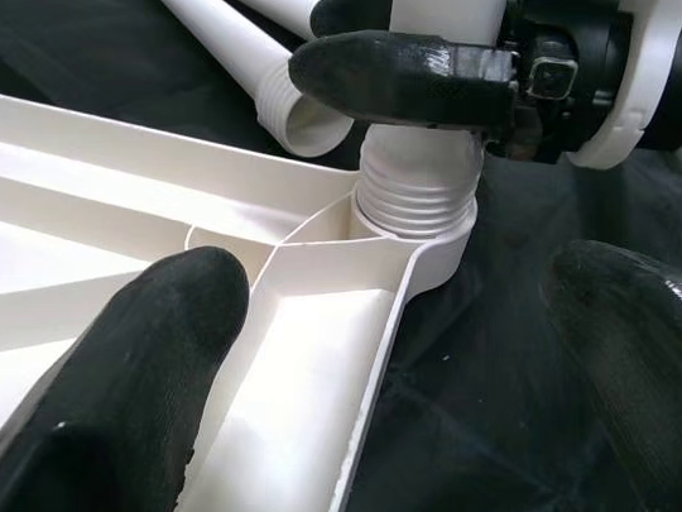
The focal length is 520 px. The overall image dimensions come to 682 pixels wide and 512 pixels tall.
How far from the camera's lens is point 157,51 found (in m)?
0.38

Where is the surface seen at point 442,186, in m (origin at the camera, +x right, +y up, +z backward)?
(0.038, 0.026, -0.189)

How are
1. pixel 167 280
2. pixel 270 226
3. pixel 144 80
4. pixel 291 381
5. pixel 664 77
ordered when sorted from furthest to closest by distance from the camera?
1. pixel 144 80
2. pixel 270 226
3. pixel 291 381
4. pixel 664 77
5. pixel 167 280

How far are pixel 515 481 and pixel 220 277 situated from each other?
0.13m

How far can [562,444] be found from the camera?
0.18 m

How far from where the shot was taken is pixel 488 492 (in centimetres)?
16.9

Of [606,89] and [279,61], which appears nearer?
[606,89]

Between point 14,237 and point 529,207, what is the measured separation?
243 mm

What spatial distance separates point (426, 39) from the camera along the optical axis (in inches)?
5.53

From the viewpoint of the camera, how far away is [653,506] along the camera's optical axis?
0.229 feet

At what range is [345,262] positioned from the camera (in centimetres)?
19.9

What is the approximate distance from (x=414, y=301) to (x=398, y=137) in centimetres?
7.4

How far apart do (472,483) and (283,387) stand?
0.07m

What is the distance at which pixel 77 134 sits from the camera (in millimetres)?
257

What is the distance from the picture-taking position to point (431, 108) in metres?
0.14

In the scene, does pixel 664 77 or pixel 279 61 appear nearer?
pixel 664 77

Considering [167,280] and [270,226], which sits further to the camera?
[270,226]

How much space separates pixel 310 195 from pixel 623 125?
0.421 feet

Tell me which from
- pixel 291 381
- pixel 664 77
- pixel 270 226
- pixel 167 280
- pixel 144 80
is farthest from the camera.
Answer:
pixel 144 80

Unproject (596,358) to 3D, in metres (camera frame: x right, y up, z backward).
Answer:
(0.042, -0.017, -0.084)

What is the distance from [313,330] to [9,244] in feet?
0.47

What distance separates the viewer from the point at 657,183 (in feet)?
0.90

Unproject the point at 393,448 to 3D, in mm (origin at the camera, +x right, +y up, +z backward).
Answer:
(18, -66, -179)
